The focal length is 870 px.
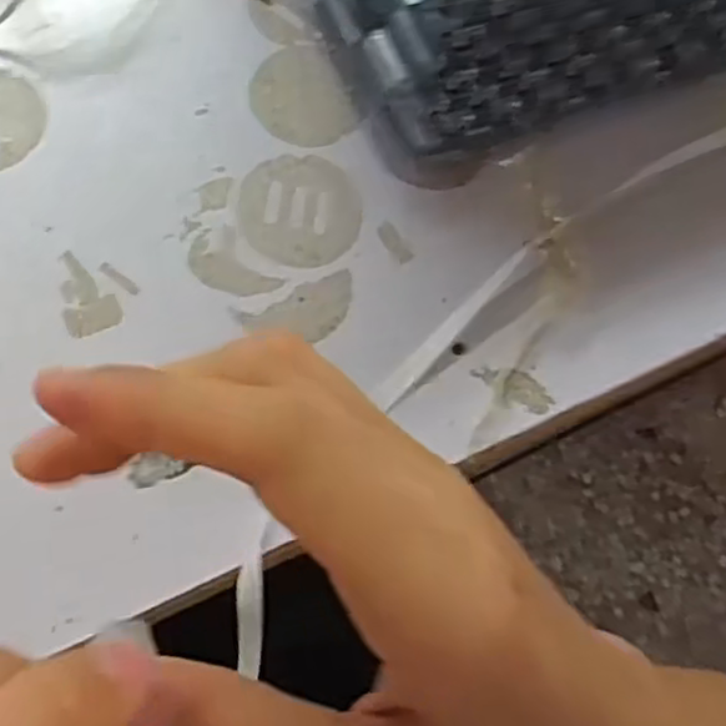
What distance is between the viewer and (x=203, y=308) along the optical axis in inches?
14.20

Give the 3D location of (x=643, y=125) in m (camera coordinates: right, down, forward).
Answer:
(0.124, -0.111, 0.421)

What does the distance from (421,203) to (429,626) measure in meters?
0.276

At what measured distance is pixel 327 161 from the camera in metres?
0.393

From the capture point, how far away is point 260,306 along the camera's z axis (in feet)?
1.196

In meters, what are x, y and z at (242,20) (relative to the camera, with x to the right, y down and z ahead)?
(-0.058, -0.168, 0.406)

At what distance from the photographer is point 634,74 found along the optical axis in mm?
416

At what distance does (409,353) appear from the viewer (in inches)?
14.76

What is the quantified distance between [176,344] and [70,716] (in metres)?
0.253

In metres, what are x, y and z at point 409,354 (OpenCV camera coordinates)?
(0.017, -0.005, 0.375)

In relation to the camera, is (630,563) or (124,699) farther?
(630,563)

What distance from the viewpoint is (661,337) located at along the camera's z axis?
39.9 cm

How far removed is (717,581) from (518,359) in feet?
2.922

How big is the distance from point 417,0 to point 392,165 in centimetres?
8.7

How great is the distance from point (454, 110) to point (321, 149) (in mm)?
60

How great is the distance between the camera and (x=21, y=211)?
0.356 m

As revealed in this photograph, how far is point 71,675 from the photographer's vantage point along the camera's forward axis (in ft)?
0.375

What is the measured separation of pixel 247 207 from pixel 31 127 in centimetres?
10.6

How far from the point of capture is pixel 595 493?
1.179 meters
